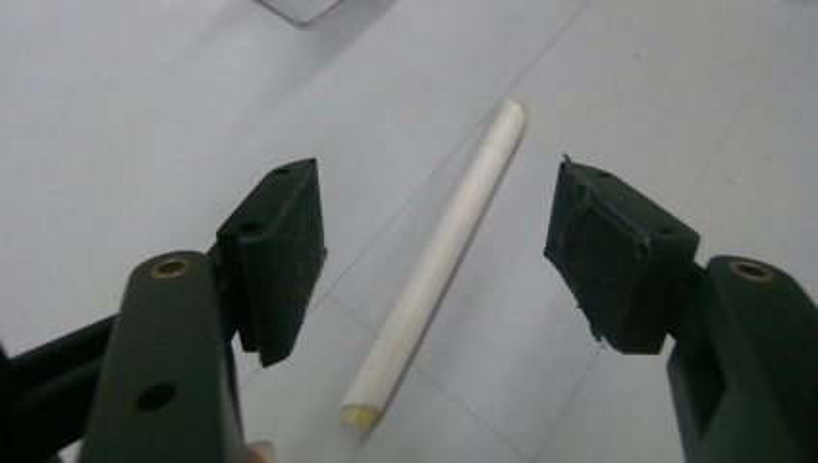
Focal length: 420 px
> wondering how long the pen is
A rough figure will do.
0.15 m
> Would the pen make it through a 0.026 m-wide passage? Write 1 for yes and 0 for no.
1
